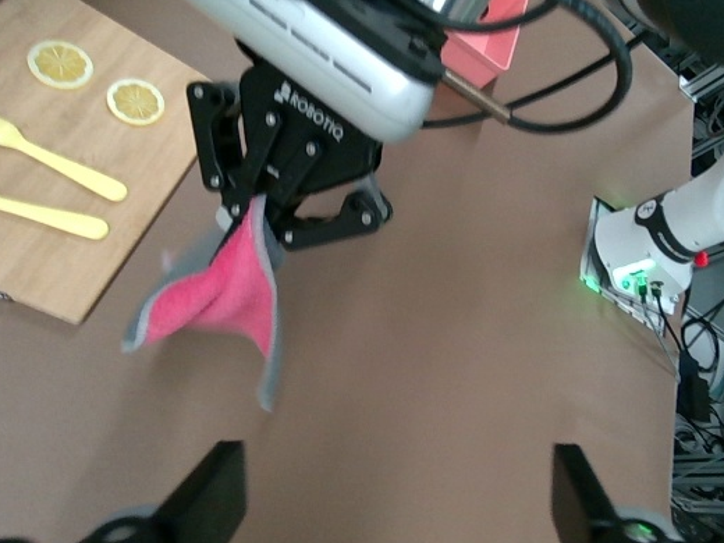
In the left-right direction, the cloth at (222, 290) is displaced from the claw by 12 cm left.
